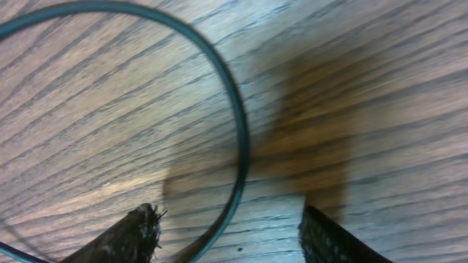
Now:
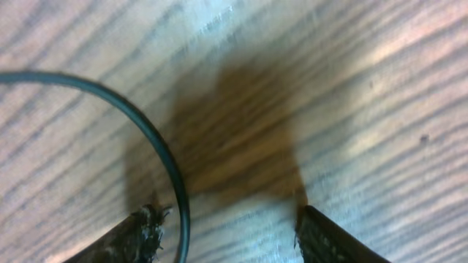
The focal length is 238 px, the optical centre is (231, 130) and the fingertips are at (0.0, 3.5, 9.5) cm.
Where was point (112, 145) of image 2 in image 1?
[188, 91]
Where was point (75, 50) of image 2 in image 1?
out of view
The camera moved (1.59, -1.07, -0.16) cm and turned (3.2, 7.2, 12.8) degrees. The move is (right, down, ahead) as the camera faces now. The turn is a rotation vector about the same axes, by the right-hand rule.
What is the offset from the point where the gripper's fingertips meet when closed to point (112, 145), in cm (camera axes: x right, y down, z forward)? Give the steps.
Same point in image 1: (188, 91)
Lens distortion: small
Corrected for the turn = (188, 91) rotated by (-3.2, -7.2, -12.8) degrees = (150, 118)
Shift in x = 150 - 112 = 38 px
Pixels from centre = 150 - 231 = -81 px
Depth = (focal length * move right - pixels from centre * move ahead) / shift = (238 * 1.59 - (-81) * (-0.16)) / 38 = (378.42 - 12.96) / 38 = 365.46 / 38 = 9.6 cm
Right of the camera = (x - centre x) * depth / focal length = (112 - 231) * 9.6 / 238 = -4.8 cm
Down from the camera = (y - centre y) * depth / focal length = (145 - 130) * 9.6 / 238 = 0.6 cm
Offset = (right, down, depth) - fingertips = (-4.8, 0.6, 9.6) - (0.0, 3.5, 9.5) = (-4.8, -2.9, 0.1) cm
Is that point where the fingertips would close? no
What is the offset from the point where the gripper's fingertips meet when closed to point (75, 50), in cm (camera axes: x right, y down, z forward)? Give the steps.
Same point in image 1: out of view, so can't triangulate
Estimated depth: about 8.4 cm
Right of the camera = (x - centre x) * depth / focal length = (75 - 231) * 8.4 / 238 = -5.5 cm
Down from the camera = (y - centre y) * depth / focal length = (50 - 130) * 8.4 / 238 = -2.8 cm
Offset = (right, down, depth) - fingertips = (-5.5, -2.8, 8.4) - (0.0, 3.5, 9.5) = (-5.5, -6.3, -1.1) cm
Is that point where the fingertips would close? no
